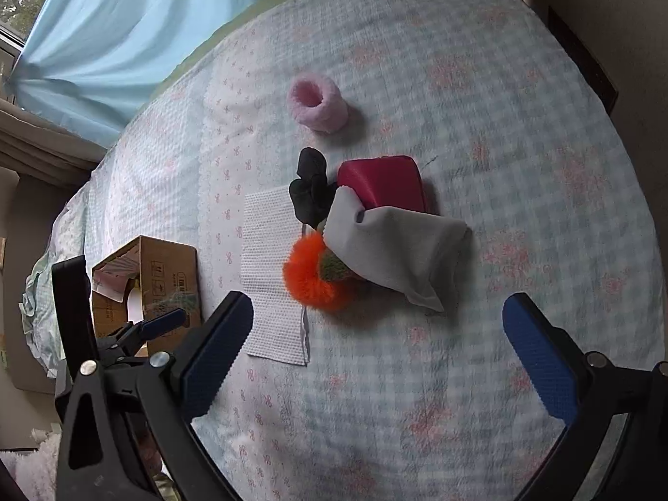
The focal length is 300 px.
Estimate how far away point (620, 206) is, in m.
0.184
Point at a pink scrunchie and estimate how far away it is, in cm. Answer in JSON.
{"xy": [317, 106], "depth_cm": 29.0}
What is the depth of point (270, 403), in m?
0.281
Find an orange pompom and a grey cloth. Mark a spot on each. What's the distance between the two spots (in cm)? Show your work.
Orange pompom: at (303, 283), depth ≈ 24.4 cm
Grey cloth: at (400, 250), depth ≈ 20.3 cm
Offset across the image ≈ 8.6 cm
Depth offset = 24.4 − 20.3 = 4.1 cm
Straight-line distance = √(offset across the image² + depth offset²) = √(8.6² + 4.1²) = 9.5 cm
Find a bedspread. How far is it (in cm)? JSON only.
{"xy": [411, 405], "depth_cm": 22.1}
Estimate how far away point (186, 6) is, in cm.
62.9
